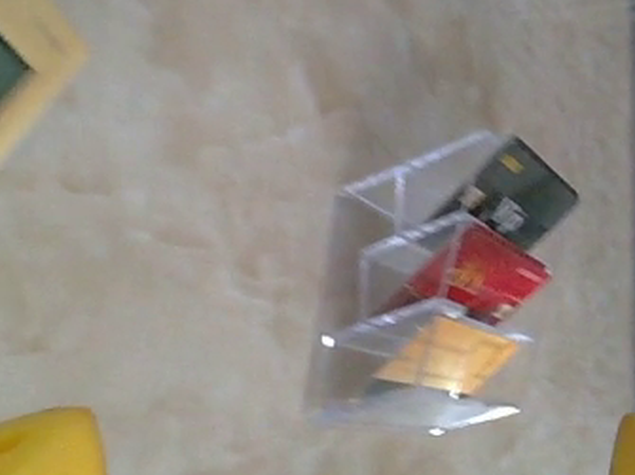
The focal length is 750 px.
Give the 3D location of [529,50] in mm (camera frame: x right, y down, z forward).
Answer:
(144, -127, 493)

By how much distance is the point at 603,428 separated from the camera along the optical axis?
60.8cm

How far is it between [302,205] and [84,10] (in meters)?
0.11

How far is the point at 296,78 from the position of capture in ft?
0.95

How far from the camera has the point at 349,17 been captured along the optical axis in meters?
0.32

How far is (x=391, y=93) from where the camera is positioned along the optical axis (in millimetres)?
346

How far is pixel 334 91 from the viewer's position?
310mm

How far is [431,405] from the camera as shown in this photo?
31.7 cm

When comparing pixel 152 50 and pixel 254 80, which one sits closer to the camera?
pixel 152 50

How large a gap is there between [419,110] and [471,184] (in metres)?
0.09

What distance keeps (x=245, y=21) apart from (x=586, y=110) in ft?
1.35

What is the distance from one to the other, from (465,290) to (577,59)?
0.35 m

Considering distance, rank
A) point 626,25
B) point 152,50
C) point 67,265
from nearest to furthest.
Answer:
point 67,265, point 152,50, point 626,25

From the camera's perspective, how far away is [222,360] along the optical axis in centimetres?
25.8

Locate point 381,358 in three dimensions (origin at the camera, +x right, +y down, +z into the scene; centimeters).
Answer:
(2.6, 4.7, 29.8)

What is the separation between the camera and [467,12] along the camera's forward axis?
0.41m

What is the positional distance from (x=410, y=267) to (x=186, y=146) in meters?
0.10

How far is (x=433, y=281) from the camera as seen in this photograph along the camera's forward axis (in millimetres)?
280

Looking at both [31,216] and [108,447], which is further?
[108,447]

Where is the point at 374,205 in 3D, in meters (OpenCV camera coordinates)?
(0.025, -0.015, 0.328)

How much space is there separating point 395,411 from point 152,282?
5.10 inches

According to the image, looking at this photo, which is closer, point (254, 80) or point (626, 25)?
point (254, 80)

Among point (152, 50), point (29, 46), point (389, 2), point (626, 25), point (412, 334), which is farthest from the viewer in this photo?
point (626, 25)
